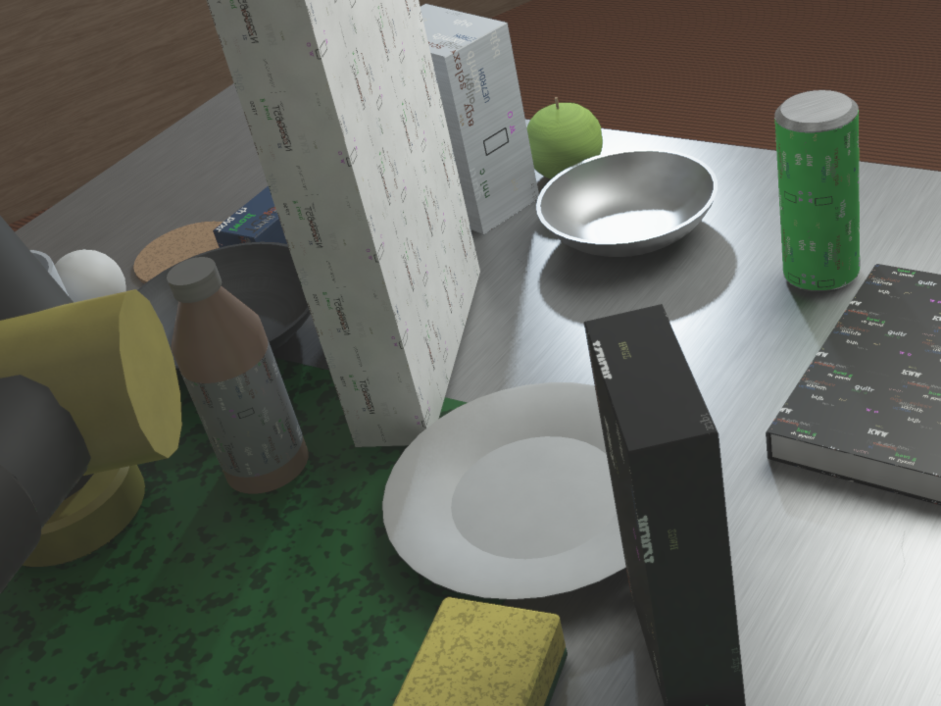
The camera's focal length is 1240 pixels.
Question: depth of the bowl located at (627, 201)
[a] 101.2 cm
[b] 46.9 cm
[c] 218.4 cm
[d] 471.3 cm
Answer: a

Question: What distance is the bottle located at (234, 381) from the camera at?
[a] 40.6 cm
[b] 76.0 cm
Answer: b

Question: Which is closest to the camera between the box located at (668, 506) and the plate located at (509, 495)?
[a] the box
[b] the plate
Answer: a

Question: Estimate the camera's range to pixel (606, 462).
[a] 76.6 cm
[b] 153.5 cm
Answer: a

Question: Q: distance between the bowl located at (627, 201) and pixel (606, 462)?
[a] 31.5 cm
[b] 65.6 cm
Answer: a

Question: Work out how far pixel (111, 355) is from the camera's viewpoint.
[a] 99.8 cm
[b] 52.7 cm
[c] 189.2 cm
[d] 27.8 cm
Answer: b

